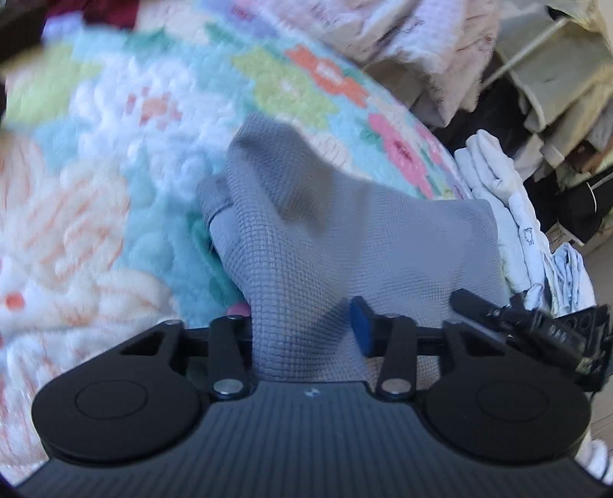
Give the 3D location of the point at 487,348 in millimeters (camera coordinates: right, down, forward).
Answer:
(55, 34, 71)

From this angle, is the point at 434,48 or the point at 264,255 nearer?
the point at 264,255

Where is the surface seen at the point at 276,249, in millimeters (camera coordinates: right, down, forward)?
(-14, 4, 115)

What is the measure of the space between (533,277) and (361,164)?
482mm

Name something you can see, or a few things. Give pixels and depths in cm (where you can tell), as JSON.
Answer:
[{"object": "grey waffle-knit garment", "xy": [306, 245]}, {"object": "fleecy flower-patterned blanket", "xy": [153, 145], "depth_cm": 14.4}]

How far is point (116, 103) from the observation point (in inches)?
5.38

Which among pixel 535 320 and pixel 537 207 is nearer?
pixel 535 320

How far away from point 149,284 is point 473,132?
1208 millimetres

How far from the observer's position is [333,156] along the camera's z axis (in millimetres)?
276

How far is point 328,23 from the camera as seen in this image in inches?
19.56

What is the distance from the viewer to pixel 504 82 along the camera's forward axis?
0.847 metres

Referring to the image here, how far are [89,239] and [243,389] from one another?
95 millimetres

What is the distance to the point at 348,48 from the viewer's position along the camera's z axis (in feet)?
1.862

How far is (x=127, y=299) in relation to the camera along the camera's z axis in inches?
3.88

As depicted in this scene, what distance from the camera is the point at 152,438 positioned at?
0.040m

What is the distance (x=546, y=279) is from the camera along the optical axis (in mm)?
446

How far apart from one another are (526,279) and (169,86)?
680mm

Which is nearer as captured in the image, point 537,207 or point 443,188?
point 443,188
